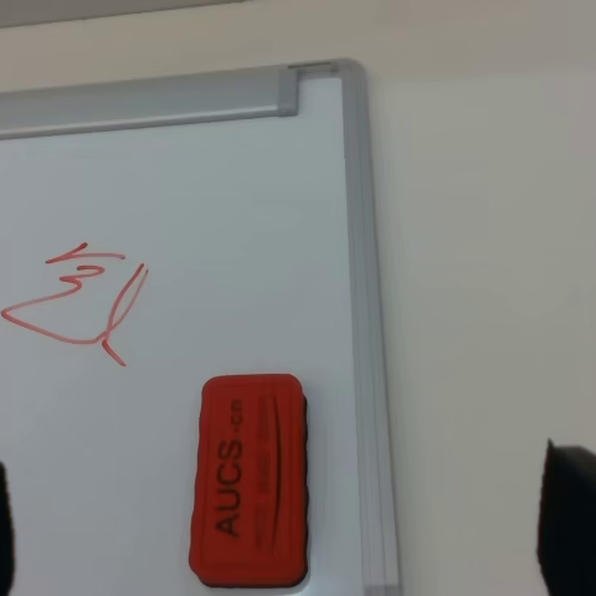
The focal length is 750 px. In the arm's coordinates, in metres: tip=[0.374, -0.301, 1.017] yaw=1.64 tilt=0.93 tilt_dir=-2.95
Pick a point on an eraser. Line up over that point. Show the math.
Eraser: pixel (247, 477)
Going straight down, the gripper lands: below the picture
Gap right in the picture ~ -0.038 m
Gap up in the picture ~ 0.083 m
Picture right, in the arm's axes = (cos(yaw), sin(yaw)) = (cos(1.64), sin(1.64)) = (-0.069, 0.998)
Picture up, in the arm's axes = (-sin(yaw), cos(yaw)) = (-0.998, -0.069)
Move = gap right * picture right + gap up * picture up = -0.038 * (-0.069, 0.998) + 0.083 * (-0.998, -0.069) = (-0.080, -0.044) m
Target = tip + move = (0.374, -0.301) + (-0.080, -0.044) = (0.294, -0.345) m
Distance to move = sqrt((-0.080)**2 + (-0.044)**2) = 0.091 m
Already lined up (within 0.02 m)? 0.091 >= 0.02, so no
